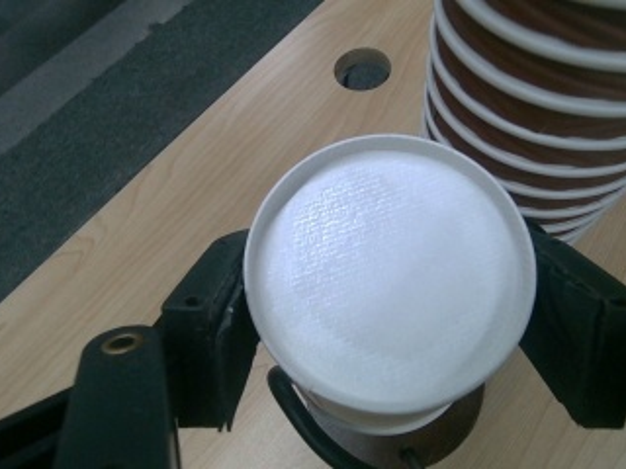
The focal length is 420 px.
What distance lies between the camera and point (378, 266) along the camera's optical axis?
0.266 feet

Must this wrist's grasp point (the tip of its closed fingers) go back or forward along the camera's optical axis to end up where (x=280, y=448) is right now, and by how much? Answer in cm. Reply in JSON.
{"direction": "forward", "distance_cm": 13.9}

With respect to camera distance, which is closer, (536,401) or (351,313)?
(351,313)

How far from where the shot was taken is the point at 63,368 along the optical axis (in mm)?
292

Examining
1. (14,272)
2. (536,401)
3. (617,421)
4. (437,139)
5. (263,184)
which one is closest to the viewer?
(617,421)

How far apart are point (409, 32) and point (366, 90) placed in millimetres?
76

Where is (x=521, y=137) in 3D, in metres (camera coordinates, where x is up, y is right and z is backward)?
(0.028, 0.060, -0.118)

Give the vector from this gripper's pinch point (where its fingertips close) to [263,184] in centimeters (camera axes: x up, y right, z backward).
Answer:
(4.5, -5.5, -21.7)

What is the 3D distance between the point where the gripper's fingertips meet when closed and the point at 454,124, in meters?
0.056

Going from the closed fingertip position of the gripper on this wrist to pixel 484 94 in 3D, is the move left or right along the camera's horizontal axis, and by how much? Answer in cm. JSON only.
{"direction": "right", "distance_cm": 3.0}

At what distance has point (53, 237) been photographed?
1.067 metres

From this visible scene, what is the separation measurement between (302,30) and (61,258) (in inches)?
11.07

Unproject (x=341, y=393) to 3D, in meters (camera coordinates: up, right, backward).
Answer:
(-0.027, 0.005, -0.073)

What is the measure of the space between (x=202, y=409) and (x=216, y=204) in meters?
0.265

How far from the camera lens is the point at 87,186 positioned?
1.107 meters

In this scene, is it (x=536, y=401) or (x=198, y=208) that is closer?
(x=536, y=401)

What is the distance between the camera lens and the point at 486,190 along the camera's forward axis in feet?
0.280

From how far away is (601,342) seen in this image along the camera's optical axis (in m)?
0.066

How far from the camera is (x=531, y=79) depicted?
0.099m

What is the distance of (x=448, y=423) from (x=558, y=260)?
0.184m

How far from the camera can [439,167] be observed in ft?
0.290

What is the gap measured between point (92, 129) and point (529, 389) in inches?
48.75

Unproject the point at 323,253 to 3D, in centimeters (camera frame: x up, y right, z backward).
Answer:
(-0.4, 0.2, -8.3)

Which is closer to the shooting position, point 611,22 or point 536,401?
point 611,22

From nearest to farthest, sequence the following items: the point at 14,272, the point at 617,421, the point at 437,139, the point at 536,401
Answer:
the point at 617,421, the point at 437,139, the point at 536,401, the point at 14,272

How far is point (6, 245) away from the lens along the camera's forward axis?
1079mm

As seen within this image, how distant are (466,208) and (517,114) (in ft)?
0.146
